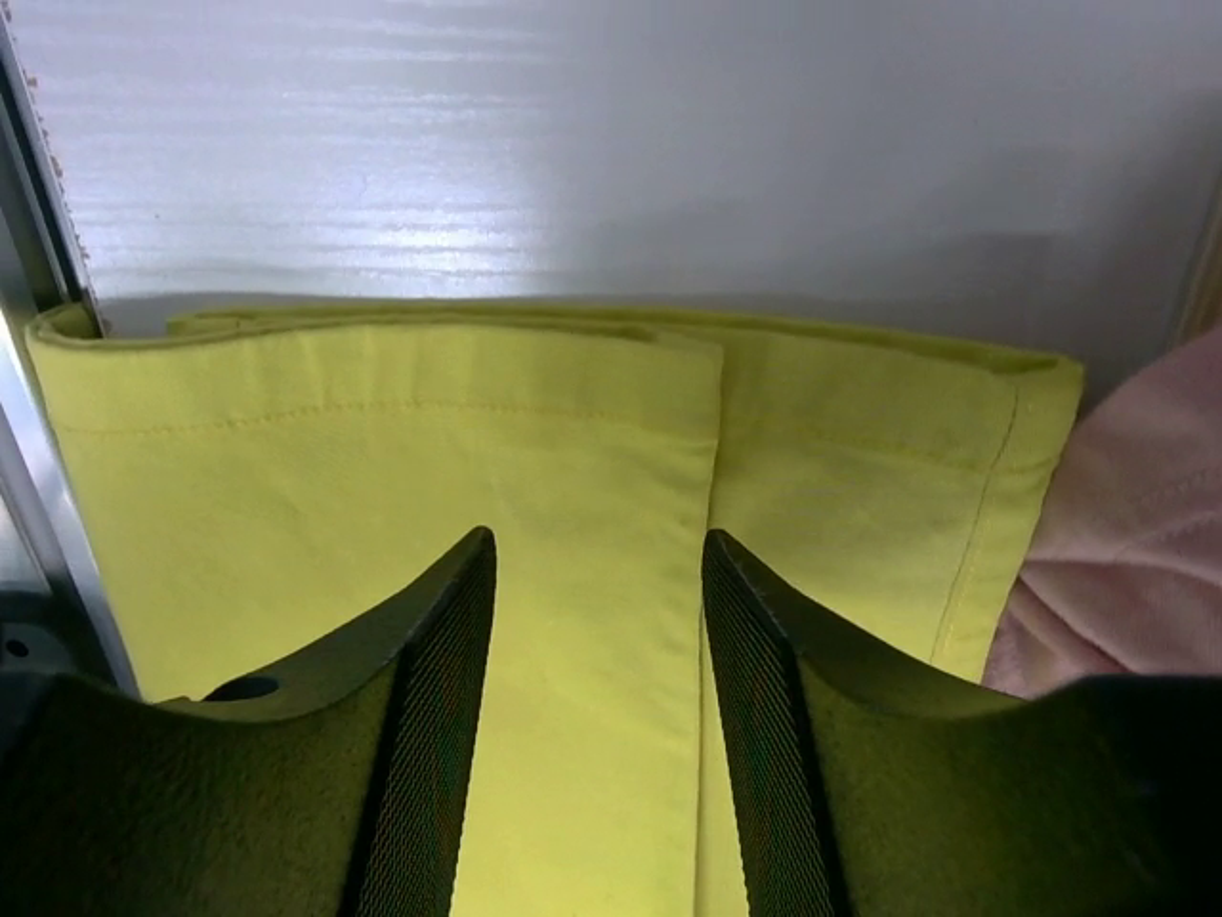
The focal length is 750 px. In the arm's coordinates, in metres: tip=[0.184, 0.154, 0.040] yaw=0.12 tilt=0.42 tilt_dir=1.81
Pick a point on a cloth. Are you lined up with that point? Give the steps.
Cloth: pixel (273, 467)
Going straight down, the gripper lands at: (603, 490)
Error right in the image ≈ -0.075 m
Error up in the image ≈ 0.006 m
Image right, in the arm's axes = (cos(yaw), sin(yaw)) = (cos(0.12), sin(0.12)) = (0.993, 0.120)
Image up, in the arm's axes = (-sin(yaw), cos(yaw)) = (-0.120, 0.993)
Move = error right · image right + error up · image up = -0.075 · (0.993, 0.120) + 0.006 · (-0.120, 0.993) = (-0.075, -0.003) m
Goal = tip + move = (0.184, 0.154) + (-0.075, -0.003) = (0.109, 0.151) m
Distance to move = √((-0.075)² + (-0.003)²) = 0.075 m
Lined up (within 0.02 m)? 0.075 ≥ 0.02, so no
